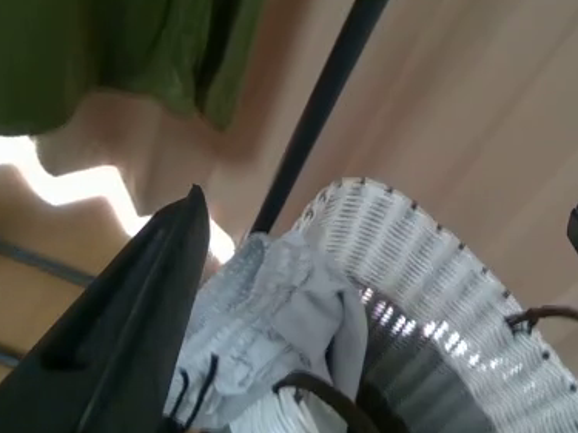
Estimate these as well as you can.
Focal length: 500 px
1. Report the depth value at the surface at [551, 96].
678 mm.
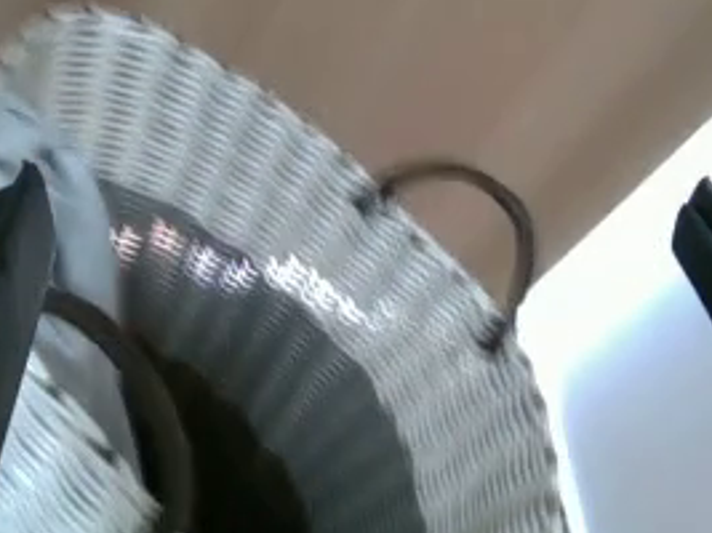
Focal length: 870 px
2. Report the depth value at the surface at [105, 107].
639 mm.
